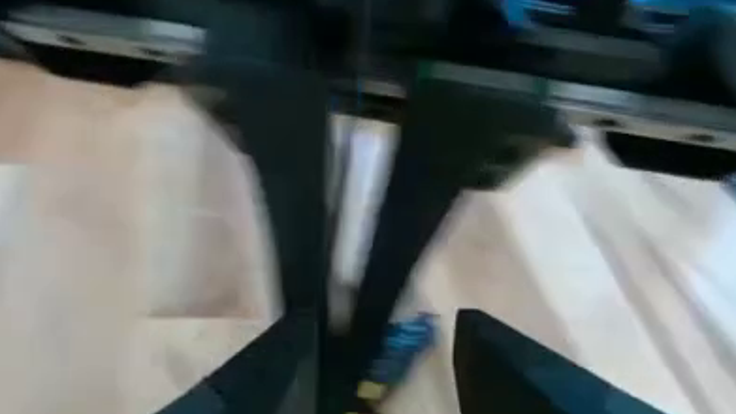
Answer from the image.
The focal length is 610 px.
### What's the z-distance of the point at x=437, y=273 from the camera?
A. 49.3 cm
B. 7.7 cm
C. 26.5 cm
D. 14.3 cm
C

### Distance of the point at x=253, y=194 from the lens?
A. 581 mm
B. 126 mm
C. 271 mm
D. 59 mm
C

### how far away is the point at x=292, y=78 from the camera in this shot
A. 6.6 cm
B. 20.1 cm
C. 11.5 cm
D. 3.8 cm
C

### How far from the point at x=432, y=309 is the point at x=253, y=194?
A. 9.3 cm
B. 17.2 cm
A

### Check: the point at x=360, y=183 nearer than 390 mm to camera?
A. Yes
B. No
A

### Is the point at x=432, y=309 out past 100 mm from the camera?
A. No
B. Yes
B

